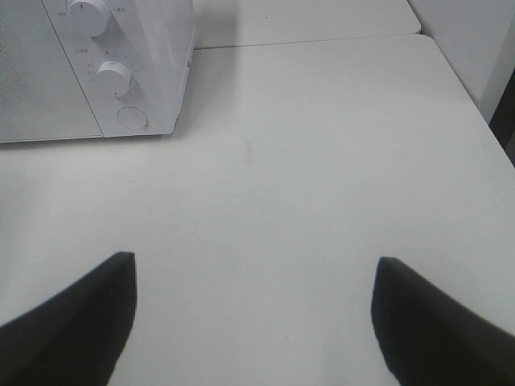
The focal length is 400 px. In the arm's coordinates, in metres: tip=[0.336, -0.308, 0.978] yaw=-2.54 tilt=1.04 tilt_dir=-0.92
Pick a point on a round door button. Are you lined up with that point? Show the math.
Round door button: at (90, 15)
Going straight down, the gripper lands: below the picture
Gap right in the picture ≈ -0.166 m
Gap up in the picture ≈ 0.322 m
Picture right, in the arm's axes = (cos(yaw), sin(yaw)) = (cos(-2.54), sin(-2.54)) = (-0.824, -0.566)
Picture up, in the arm's axes = (-sin(yaw), cos(yaw)) = (0.566, -0.824)
Move = gap right × picture right + gap up × picture up = -0.166 × (-0.824, -0.566) + 0.322 × (0.566, -0.824) = (0.319, -0.171) m
New position = tip + move = (0.336, -0.308) + (0.319, -0.171) = (0.655, -0.479) m
Distance to move = √(0.319² + (-0.171)²) = 0.362 m
Lined up (within 0.02 m)? 0.362 ≥ 0.02, so no
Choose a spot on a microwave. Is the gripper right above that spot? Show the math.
Microwave: at (92, 68)
Going straight down, the gripper lands: below the picture
Gap right in the picture ≈ -0.192 m
Gap up in the picture ≈ 0.332 m
Picture right, in the arm's axes = (cos(yaw), sin(yaw)) = (cos(-2.54), sin(-2.54)) = (-0.824, -0.566)
Picture up, in the arm's axes = (-sin(yaw), cos(yaw)) = (0.566, -0.824)
Move = gap right × picture right + gap up × picture up = -0.192 × (-0.824, -0.566) + 0.332 × (0.566, -0.824) = (0.346, -0.165) m
New position = tip + move = (0.336, -0.308) + (0.346, -0.165) = (0.682, -0.473) m
Distance to move = √(0.346² + (-0.165)²) = 0.383 m
Lined up (within 0.02 m)? 0.383 ≥ 0.02, so no
